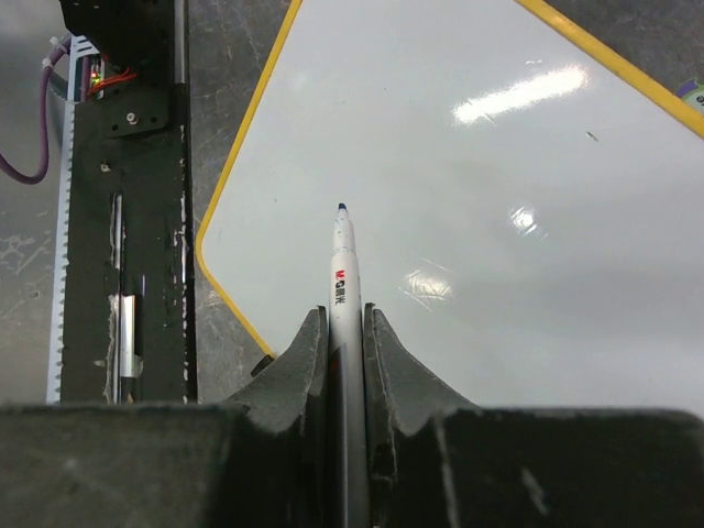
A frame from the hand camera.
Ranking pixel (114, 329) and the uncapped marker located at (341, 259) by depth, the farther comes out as pixel (114, 329).
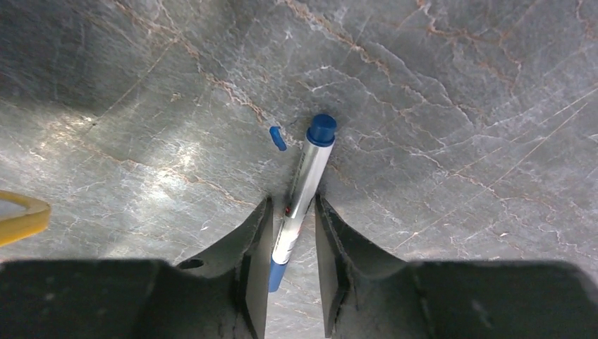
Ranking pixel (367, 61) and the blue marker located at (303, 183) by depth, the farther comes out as the blue marker located at (303, 183).
